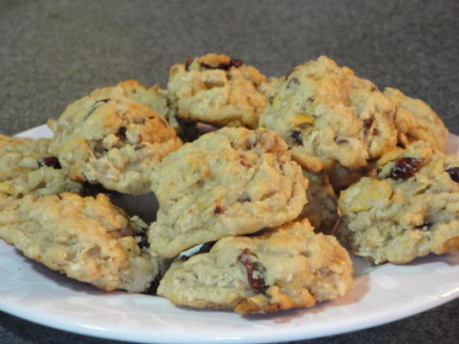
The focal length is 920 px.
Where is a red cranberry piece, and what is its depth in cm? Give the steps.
Pixel: (252, 269)
Edge pixels: (244, 249), (260, 290)
Apparent size = √((260 - 244)² + (290 - 249)²) = 44 px
Real size ≈ 1.4 cm
Depth = focal length × real size / apparent size = 920 × 1.4 / 44 = 29.3 cm
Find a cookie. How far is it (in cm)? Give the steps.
Pixel: (261, 272)
Edge pixels: (158, 287), (349, 261)
Apparent size = √((349 - 158)² + (287 - 261)²) = 193 px
Real size ≈ 6.1 cm
Depth = focal length × real size / apparent size = 920 × 6.1 / 193 = 29.1 cm
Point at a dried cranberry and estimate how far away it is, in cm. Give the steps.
Pixel: (224, 64)
Edge pixels: (201, 66), (242, 63)
Apparent size = √((242 - 201)² + (66 - 63)²) = 41 px
Real size ≈ 1.8 cm
Depth = focal length × real size / apparent size = 920 × 1.8 / 41 = 40.4 cm
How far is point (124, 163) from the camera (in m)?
0.339
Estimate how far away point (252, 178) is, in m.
0.310
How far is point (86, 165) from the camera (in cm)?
33.9
